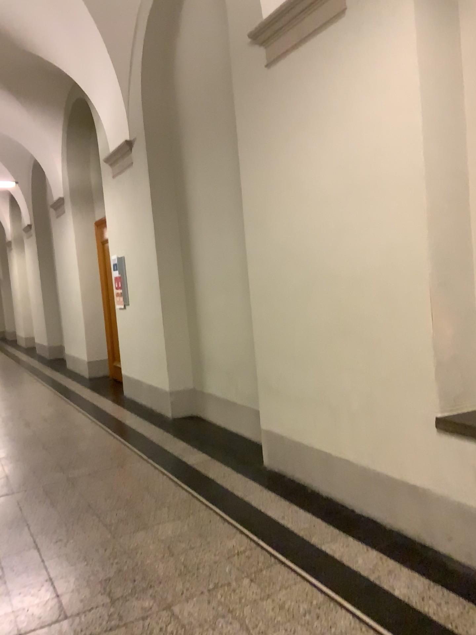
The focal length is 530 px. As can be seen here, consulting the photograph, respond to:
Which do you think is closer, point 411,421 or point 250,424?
point 411,421

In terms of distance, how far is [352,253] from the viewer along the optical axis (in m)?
2.96

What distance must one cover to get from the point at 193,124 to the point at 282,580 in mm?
3888

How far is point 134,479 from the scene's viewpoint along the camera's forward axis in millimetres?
3945

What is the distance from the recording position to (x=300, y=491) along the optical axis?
11.5 feet

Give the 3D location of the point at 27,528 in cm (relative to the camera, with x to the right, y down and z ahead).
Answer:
(-129, 134, 326)

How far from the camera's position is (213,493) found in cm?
357

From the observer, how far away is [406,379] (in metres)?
2.72

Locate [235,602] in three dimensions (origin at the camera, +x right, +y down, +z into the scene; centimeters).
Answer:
(-1, 129, 234)

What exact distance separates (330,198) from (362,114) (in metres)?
0.49

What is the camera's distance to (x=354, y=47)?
2.79 m

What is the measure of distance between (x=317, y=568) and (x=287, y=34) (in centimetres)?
301

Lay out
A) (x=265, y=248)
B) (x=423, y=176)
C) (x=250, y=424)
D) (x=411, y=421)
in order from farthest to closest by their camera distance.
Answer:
(x=250, y=424)
(x=265, y=248)
(x=411, y=421)
(x=423, y=176)

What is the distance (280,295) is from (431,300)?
4.06ft

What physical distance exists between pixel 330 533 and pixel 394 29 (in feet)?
8.55

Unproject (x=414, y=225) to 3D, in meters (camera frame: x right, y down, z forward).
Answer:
(0.86, -0.41, 2.57)

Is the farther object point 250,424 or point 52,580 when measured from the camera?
point 250,424

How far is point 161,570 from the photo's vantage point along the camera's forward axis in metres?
2.65

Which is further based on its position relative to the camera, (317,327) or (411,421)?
(317,327)

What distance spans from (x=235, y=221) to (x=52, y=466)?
257 centimetres

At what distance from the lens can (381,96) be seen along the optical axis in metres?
2.66

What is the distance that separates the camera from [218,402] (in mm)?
4965

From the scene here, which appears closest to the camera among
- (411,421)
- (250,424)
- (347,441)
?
(411,421)
